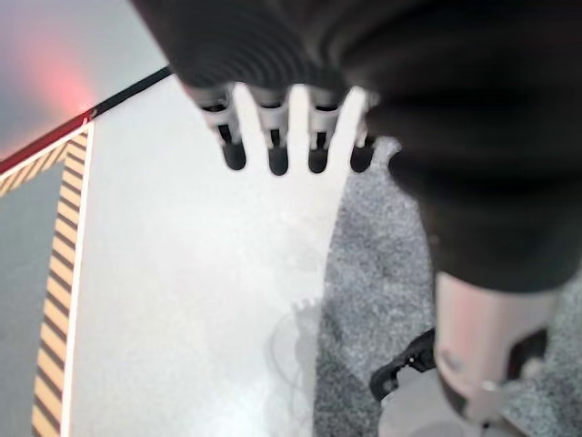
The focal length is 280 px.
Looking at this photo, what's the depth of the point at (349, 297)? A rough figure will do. 57 cm
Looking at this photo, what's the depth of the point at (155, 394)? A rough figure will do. 58 cm
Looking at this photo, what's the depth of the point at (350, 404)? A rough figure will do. 50 cm
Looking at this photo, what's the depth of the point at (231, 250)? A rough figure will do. 67 cm
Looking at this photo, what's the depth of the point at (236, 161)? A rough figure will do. 15 cm
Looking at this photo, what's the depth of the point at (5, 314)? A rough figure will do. 74 cm
